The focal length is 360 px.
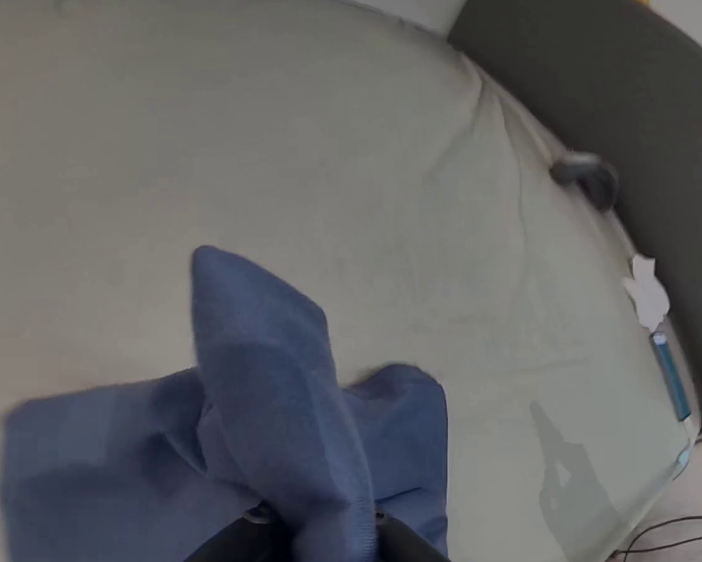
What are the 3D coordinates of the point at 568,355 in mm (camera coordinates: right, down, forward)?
(235, 71, 334)

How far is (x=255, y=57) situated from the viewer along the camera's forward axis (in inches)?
17.91

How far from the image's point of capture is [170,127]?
30.3 centimetres

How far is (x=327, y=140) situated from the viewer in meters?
0.374

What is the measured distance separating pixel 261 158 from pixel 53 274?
8.10 inches

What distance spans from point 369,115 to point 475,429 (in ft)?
1.299

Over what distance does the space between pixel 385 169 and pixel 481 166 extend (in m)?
0.194

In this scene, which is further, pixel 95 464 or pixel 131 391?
pixel 131 391

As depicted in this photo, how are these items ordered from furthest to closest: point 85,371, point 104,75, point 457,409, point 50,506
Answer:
1. point 104,75
2. point 457,409
3. point 85,371
4. point 50,506

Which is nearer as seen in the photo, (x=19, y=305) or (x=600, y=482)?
(x=19, y=305)

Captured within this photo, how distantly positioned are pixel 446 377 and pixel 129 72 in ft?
1.603

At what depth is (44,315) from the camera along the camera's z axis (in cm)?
16.5

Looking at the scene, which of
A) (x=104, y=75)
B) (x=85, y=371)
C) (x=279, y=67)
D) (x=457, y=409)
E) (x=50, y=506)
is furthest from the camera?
(x=279, y=67)

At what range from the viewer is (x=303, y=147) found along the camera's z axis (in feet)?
1.149

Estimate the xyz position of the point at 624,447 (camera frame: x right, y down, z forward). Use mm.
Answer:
(323, 174, 303)

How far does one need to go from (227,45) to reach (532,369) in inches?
23.14

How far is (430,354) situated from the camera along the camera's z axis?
26.0 centimetres

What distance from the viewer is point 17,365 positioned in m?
0.142

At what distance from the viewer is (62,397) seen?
140mm

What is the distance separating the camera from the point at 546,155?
689 millimetres

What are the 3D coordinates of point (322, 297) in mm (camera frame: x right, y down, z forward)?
(-20, 12, 251)

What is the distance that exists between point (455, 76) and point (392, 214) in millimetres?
661

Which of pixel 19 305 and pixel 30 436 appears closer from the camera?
pixel 30 436
